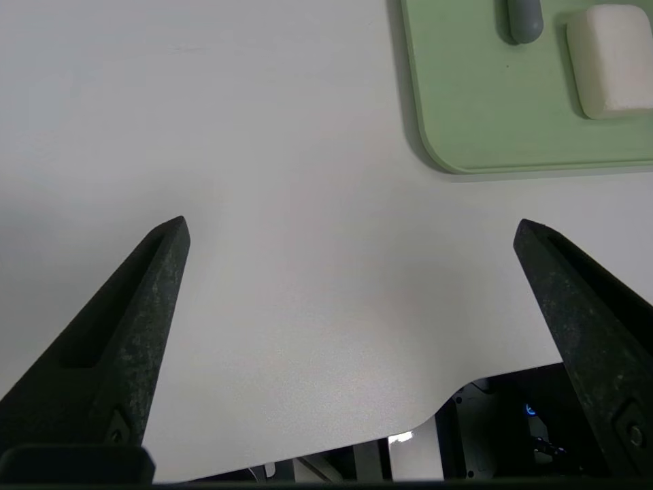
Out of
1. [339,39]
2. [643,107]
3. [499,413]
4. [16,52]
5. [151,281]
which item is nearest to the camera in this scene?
[151,281]

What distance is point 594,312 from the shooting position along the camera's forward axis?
0.298 ft

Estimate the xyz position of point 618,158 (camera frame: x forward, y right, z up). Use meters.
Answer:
(0.358, 0.238, 0.070)

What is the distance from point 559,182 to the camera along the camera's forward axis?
34.1 centimetres

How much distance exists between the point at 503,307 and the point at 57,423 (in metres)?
0.301

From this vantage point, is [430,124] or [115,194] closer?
[115,194]

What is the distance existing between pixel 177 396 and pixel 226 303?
6.0 cm

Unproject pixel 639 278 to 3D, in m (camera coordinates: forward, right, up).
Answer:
(0.350, 0.250, -0.027)

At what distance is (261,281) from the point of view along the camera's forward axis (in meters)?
0.272

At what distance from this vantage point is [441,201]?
312mm

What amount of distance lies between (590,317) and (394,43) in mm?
278

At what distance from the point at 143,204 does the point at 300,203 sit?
0.314 feet

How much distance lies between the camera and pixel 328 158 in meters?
0.294

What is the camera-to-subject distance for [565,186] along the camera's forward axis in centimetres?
34.2

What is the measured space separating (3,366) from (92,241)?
0.079m

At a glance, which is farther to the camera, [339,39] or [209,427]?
[339,39]

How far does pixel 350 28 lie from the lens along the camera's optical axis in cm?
31.1

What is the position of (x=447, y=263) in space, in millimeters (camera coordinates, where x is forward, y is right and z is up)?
(307, 84, -13)

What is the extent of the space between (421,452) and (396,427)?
4.78 inches

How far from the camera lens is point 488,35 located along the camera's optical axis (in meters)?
0.339

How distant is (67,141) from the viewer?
0.252 m

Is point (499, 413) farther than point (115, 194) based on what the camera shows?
Yes

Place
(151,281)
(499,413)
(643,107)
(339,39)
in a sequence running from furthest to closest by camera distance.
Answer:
(499,413) → (643,107) → (339,39) → (151,281)
